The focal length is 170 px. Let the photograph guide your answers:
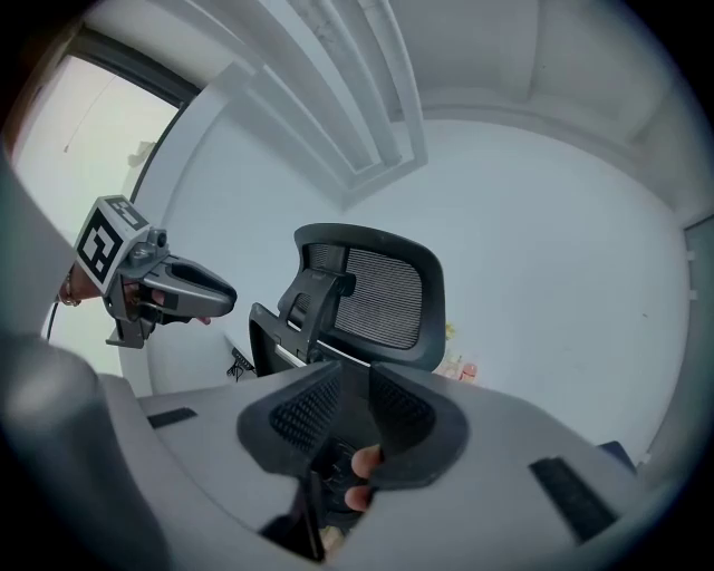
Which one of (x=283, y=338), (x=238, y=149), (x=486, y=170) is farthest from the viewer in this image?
(x=486, y=170)

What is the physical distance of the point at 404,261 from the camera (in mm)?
209

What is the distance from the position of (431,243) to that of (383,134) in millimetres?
763

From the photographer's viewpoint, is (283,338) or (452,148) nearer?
(283,338)

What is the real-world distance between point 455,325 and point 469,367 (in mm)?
206

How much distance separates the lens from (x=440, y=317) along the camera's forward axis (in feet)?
0.734

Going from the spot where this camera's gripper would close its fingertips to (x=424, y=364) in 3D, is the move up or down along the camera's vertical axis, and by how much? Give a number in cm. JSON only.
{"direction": "down", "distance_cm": 5.9}

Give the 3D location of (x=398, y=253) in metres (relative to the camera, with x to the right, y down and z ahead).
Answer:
(0.051, -0.036, 0.203)

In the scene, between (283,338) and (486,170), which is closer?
(283,338)

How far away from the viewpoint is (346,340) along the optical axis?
0.724ft

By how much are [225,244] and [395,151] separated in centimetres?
116.1

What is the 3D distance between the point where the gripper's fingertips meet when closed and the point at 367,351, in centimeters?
11.9

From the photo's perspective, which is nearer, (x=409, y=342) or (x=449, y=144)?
(x=409, y=342)

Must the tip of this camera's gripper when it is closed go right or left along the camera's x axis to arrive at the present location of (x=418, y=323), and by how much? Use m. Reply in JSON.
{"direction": "right", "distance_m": 0.094}

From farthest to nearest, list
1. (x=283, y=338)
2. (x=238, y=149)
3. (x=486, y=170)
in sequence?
1. (x=486, y=170)
2. (x=238, y=149)
3. (x=283, y=338)

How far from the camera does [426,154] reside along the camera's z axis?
0.905m

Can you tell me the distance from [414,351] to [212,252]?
2.388 ft

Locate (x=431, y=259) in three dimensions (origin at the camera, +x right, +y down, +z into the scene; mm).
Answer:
(91, -29, 197)

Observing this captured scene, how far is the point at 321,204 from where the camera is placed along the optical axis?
3.323ft

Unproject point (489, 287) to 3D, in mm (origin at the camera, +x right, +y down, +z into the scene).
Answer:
(638, 22, 695)

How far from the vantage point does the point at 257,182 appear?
0.626m

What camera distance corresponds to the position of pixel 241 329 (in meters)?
0.635

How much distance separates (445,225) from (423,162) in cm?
52.6

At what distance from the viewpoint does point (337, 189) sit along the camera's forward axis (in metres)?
1.117

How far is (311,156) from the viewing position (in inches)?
33.91

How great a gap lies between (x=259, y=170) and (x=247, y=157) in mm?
80

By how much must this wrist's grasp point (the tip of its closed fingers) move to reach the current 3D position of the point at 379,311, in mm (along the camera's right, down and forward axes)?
(39, -12, 129)
